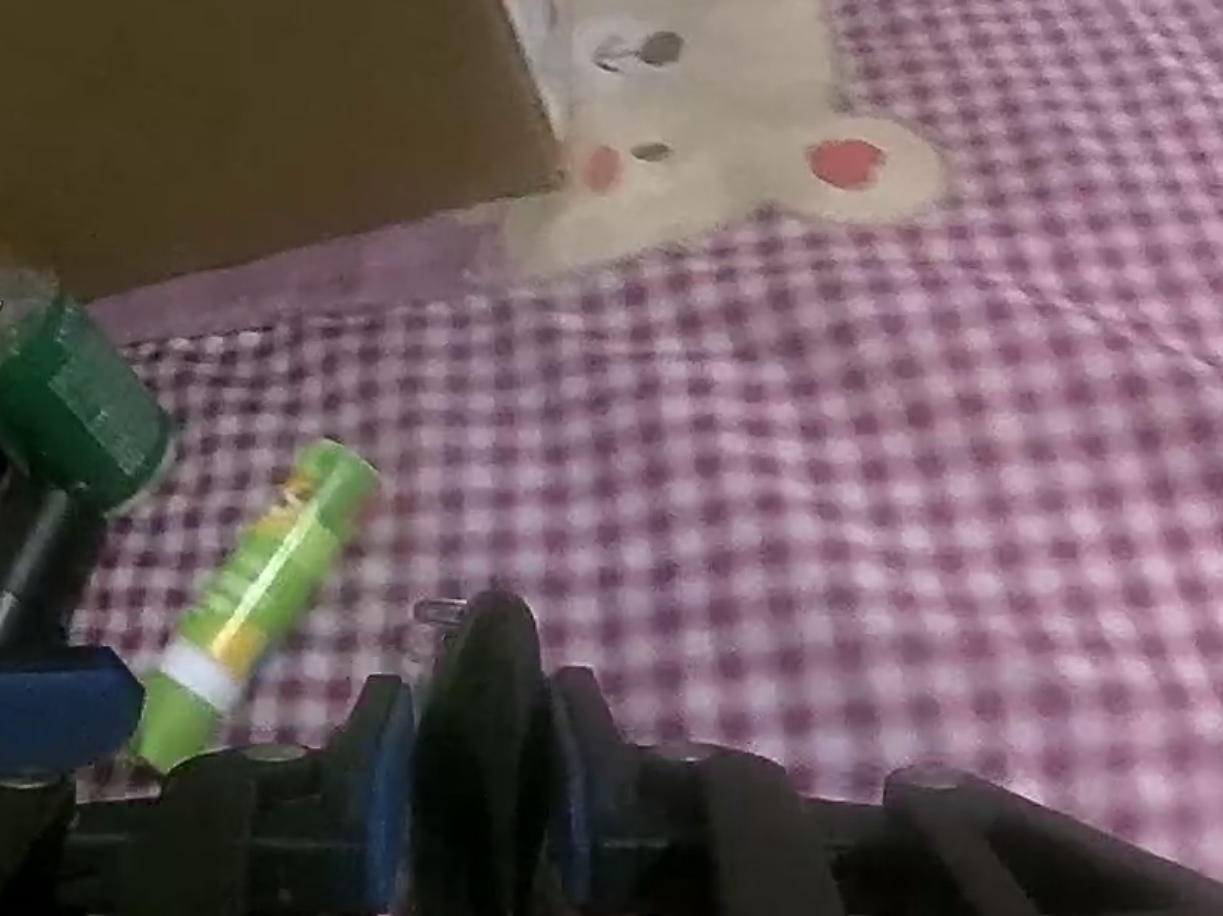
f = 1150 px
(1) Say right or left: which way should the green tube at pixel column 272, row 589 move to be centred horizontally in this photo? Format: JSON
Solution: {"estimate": "right"}
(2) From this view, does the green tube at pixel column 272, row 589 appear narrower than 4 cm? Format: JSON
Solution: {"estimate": true}
